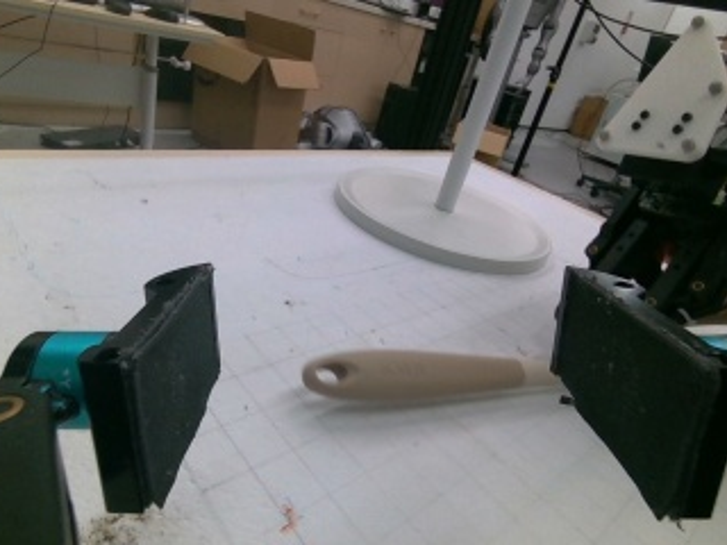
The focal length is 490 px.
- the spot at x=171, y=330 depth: 0.075 m
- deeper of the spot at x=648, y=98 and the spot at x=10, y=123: the spot at x=10, y=123
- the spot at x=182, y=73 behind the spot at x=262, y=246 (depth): 2.031 m
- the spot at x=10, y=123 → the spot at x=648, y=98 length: 2.657 m
